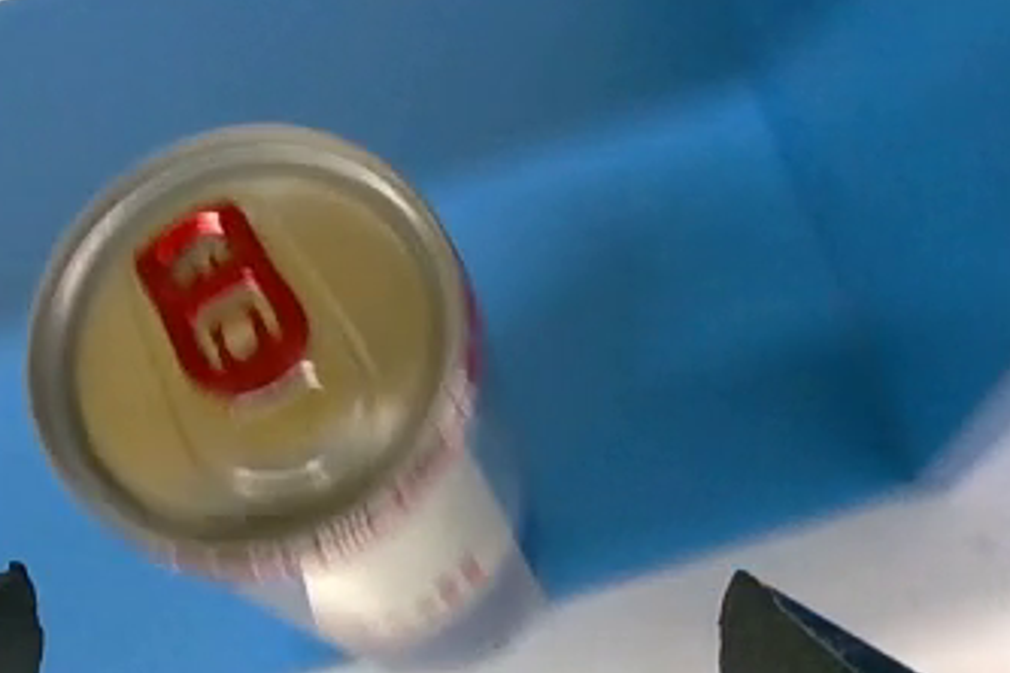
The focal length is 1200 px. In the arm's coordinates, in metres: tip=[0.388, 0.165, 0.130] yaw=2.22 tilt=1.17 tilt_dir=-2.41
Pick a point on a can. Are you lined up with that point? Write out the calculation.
Can: at (259, 389)
Going straight down, the gripper lands at: (373, 608)
Gap right in the image ≈ -0.007 m
Gap up in the image ≈ 0.019 m
Image right, in the arm's axes = (cos(yaw), sin(yaw)) = (cos(2.22), sin(2.22)) = (-0.605, 0.797)
Image up, in the arm's axes = (-sin(yaw), cos(yaw)) = (-0.797, -0.605)
Move = gap right × image right + gap up × image up = -0.007 × (-0.605, 0.797) + 0.019 × (-0.797, -0.605) = (-0.011, -0.017) m
New position = tip + move = (0.388, 0.165) + (-0.011, -0.017) = (0.377, 0.148) m
Distance to move = √((-0.011)² + (-0.017)²) = 0.02025 m
Lined up (within 0.02 m)? 0.02025 ≥ 0.02, so no
